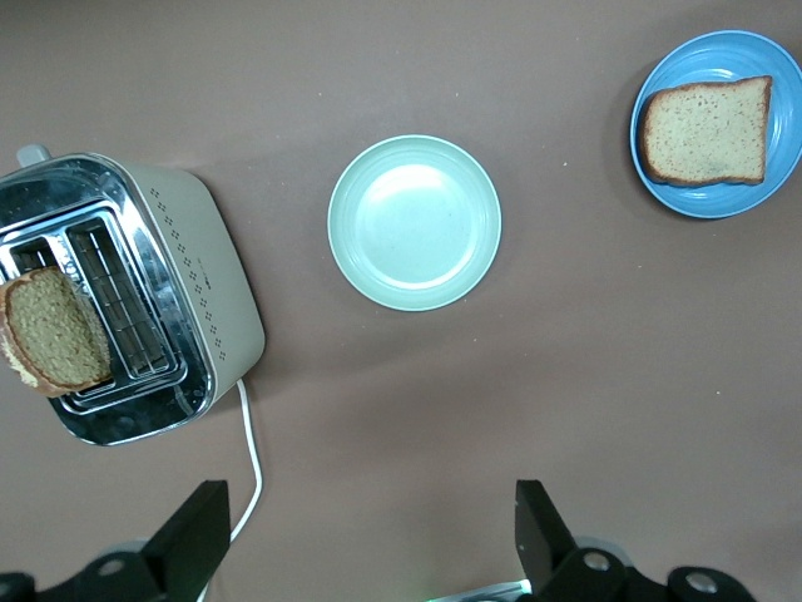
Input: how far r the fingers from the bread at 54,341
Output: About 0.369 metres.
